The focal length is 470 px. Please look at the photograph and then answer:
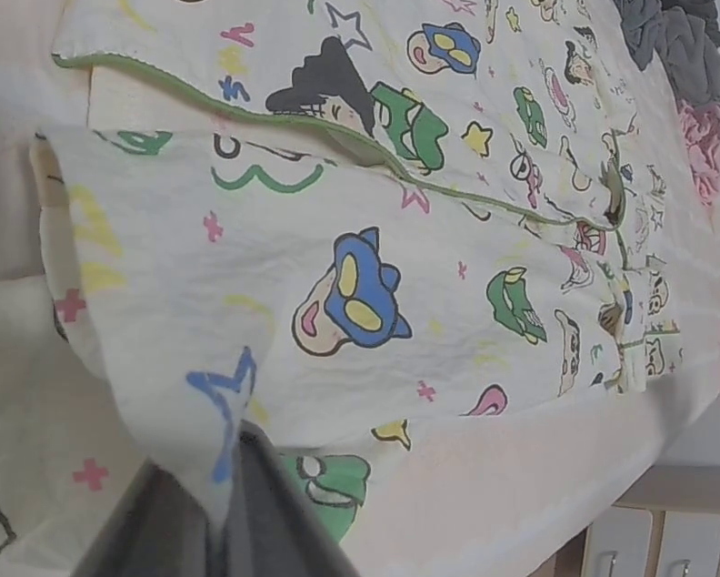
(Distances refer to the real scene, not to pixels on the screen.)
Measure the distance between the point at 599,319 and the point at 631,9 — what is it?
65.8 centimetres

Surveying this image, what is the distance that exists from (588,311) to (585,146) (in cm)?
17.3

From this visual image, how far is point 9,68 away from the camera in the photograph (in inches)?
3.95

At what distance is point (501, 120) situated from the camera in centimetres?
26.7

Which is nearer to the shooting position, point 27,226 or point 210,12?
point 27,226

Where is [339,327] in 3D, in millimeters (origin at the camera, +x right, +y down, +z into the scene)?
(-6, 12, 150)

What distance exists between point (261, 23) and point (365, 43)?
0.223 ft

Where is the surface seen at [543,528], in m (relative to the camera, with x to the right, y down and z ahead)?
(0.123, 0.156, 0.304)

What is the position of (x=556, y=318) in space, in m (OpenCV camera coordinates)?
(0.111, 0.019, 0.273)

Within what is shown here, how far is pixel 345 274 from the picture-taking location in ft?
0.505

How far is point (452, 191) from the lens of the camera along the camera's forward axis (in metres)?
0.216

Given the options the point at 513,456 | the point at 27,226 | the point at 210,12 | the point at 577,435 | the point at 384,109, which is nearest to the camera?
the point at 27,226

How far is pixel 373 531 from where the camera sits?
0.193m

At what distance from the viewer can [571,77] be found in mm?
419

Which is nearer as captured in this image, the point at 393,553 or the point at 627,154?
the point at 393,553

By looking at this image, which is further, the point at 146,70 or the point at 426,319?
the point at 426,319

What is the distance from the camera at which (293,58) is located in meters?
0.156

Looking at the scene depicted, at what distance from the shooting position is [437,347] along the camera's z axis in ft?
0.620

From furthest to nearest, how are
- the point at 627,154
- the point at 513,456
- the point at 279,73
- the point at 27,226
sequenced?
the point at 627,154 → the point at 513,456 → the point at 279,73 → the point at 27,226

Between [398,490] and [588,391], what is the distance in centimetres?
21.3

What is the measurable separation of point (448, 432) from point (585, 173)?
0.280 meters

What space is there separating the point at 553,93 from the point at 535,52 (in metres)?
0.037

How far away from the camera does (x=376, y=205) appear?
164 millimetres
